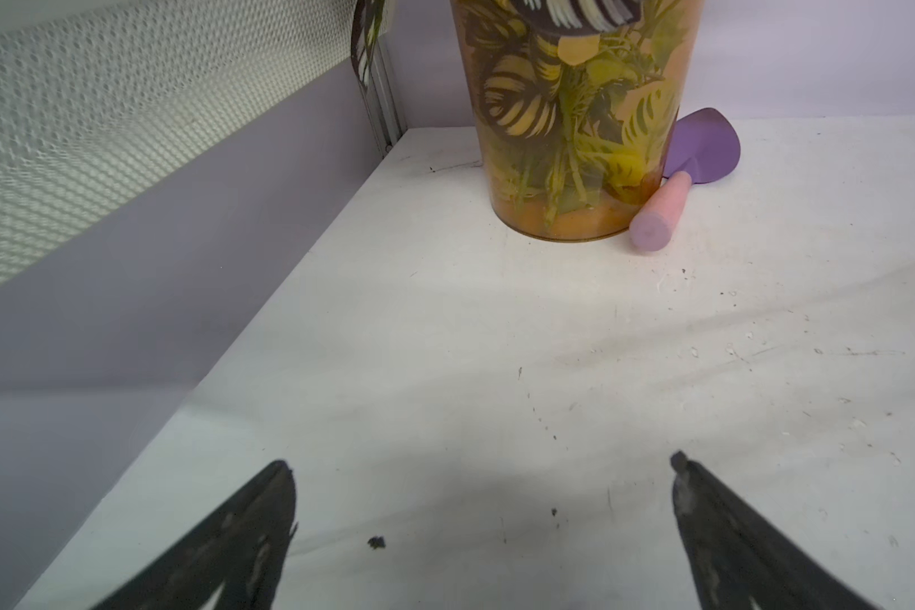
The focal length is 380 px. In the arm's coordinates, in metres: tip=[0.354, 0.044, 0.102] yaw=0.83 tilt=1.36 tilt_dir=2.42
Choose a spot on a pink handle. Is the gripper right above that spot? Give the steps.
Pink handle: pixel (652, 227)
Spot straight below the gripper: (519, 587)
Gap right in the picture ≈ 0.102 m
Gap up in the picture ≈ 0.166 m
Picture right, in the arm's axes = (cos(yaw), sin(yaw)) = (cos(0.83), sin(0.83)) = (0.675, 0.738)
Picture up, in the arm's axes = (-sin(yaw), cos(yaw)) = (-0.738, 0.675)
Move = gap right * picture right + gap up * picture up = 0.102 * (0.675, 0.738) + 0.166 * (-0.738, 0.675) = (-0.054, 0.187) m
New position = tip + move = (0.354, 0.044) + (-0.054, 0.187) = (0.300, 0.231) m
Distance to move = sqrt((-0.054)^2 + 0.187^2) = 0.195 m
Lined up (within 0.02 m)? 0.195 >= 0.02, so no
